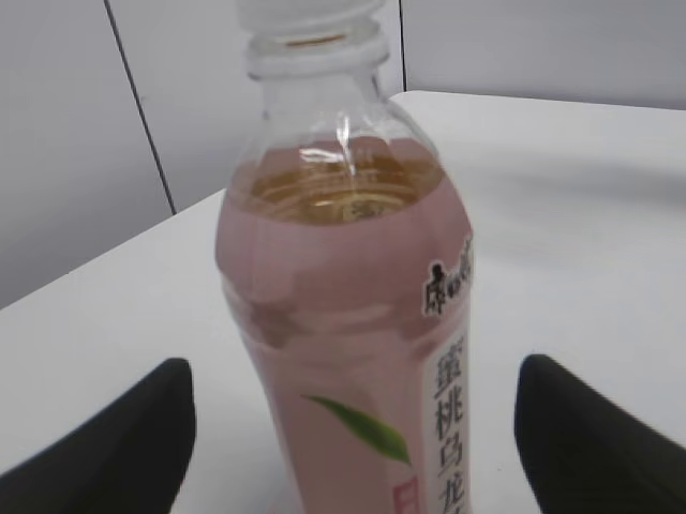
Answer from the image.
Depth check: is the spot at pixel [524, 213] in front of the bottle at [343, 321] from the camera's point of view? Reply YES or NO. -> NO
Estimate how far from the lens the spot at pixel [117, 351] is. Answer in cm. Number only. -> 34.5
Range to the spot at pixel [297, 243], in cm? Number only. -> 10.4
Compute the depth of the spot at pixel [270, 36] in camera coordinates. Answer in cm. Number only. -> 60.8
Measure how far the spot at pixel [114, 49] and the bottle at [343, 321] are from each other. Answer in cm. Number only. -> 48.9
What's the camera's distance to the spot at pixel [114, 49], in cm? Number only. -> 50.0
